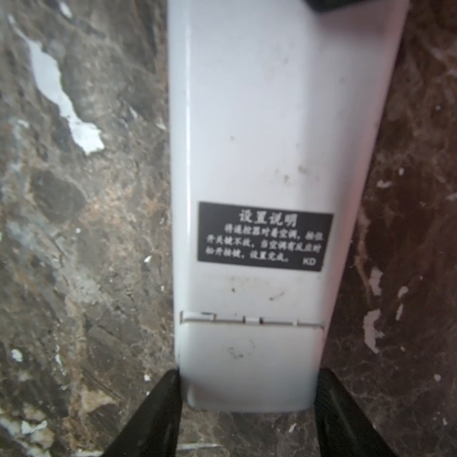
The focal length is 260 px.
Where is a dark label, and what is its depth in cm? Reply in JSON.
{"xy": [245, 235], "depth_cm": 7.2}
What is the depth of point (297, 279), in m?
0.077
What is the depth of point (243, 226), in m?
0.071
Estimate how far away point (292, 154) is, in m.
0.065
